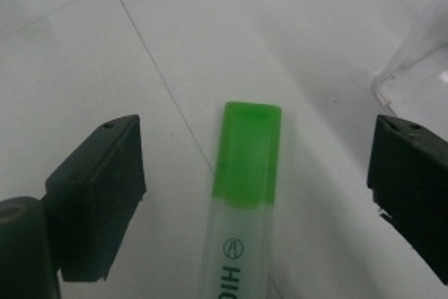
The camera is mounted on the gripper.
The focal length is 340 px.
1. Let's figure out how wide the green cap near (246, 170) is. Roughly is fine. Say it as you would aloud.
Two centimetres
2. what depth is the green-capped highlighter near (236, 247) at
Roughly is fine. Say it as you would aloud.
Twelve centimetres
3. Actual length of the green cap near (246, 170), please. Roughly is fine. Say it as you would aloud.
Four centimetres
